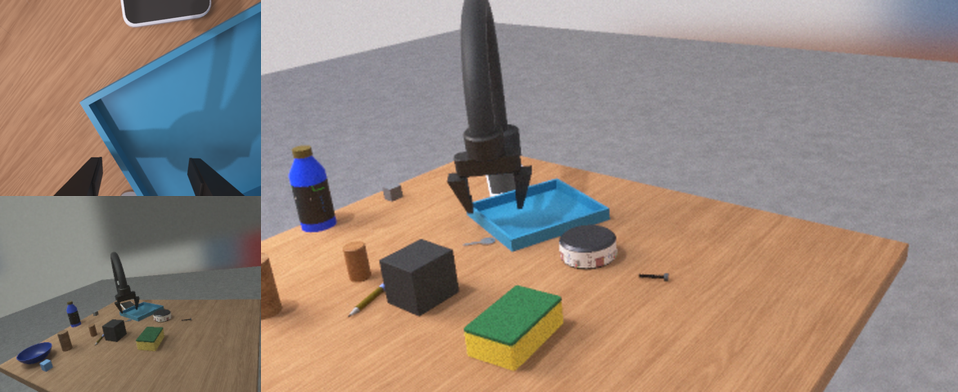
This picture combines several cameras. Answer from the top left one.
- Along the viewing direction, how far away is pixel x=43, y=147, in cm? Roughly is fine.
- about 18 cm
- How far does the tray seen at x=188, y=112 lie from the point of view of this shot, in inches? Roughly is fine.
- about 7 in
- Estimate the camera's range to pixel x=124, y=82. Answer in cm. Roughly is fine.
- about 15 cm
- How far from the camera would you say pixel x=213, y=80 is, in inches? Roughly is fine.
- about 6 in
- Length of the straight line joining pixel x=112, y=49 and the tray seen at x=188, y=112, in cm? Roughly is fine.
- about 9 cm
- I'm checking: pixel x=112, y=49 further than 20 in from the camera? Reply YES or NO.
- NO
